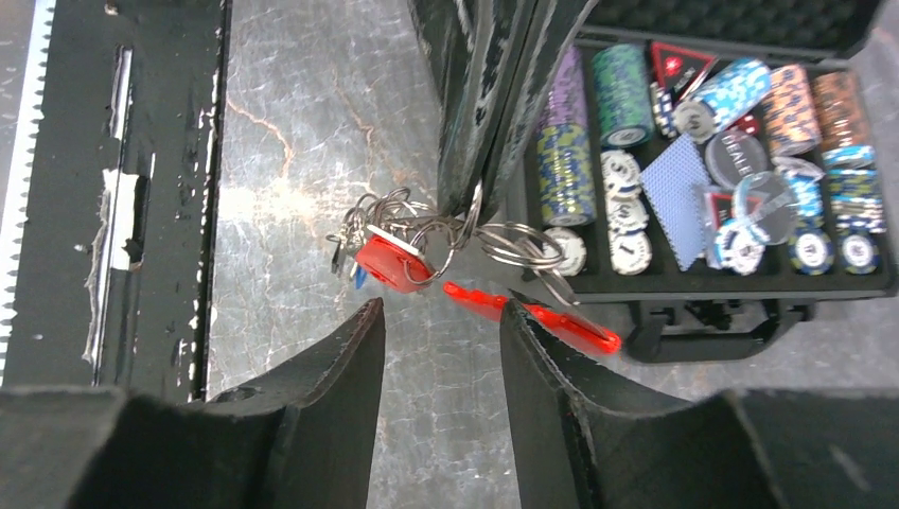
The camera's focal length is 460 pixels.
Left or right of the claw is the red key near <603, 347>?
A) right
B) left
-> A
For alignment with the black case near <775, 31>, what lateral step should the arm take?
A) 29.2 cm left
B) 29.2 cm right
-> B
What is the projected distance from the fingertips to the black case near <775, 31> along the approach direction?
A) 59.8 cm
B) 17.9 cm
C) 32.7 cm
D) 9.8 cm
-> C
